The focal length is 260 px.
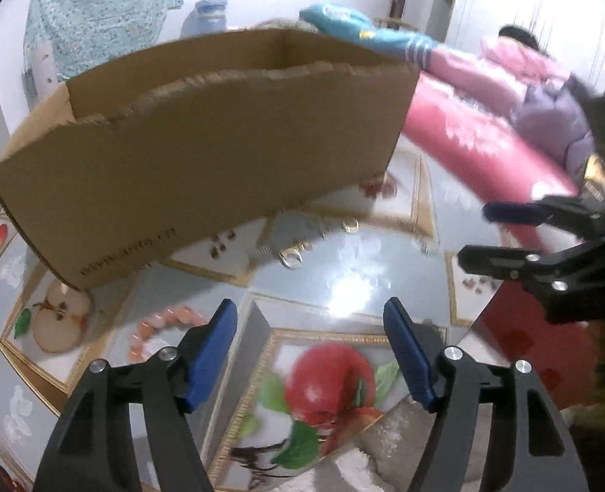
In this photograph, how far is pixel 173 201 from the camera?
0.139 m

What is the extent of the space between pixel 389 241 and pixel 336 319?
0.261ft

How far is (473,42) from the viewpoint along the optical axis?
1.486m

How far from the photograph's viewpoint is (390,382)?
13.1 centimetres

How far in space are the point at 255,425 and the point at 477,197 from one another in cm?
30.4

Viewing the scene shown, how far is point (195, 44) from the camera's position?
0.224 metres

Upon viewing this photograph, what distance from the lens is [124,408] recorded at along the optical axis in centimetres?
5.8

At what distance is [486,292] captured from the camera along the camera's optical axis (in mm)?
172

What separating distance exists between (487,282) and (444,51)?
67.1cm

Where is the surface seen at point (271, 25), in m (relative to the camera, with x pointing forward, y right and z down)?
(0.661, -0.117, -0.760)

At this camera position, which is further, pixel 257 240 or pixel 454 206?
pixel 454 206

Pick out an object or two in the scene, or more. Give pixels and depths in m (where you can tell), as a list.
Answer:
- fruit-patterned tablecloth [352, 265]: 0.178 m
- open cardboard box [207, 150]: 0.127 m
- pink jacket [518, 61]
- pink bead bracelet [159, 325]
- red flowered blanket [471, 146]: 0.274 m

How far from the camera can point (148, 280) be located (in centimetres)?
15.4

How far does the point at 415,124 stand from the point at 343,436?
370 mm

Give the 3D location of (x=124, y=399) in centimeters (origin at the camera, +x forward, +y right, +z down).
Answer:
(5.9, -5.9, 5.1)

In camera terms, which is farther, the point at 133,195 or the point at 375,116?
the point at 375,116

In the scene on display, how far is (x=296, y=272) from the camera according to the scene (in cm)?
17.1

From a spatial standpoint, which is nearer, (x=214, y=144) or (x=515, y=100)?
(x=214, y=144)
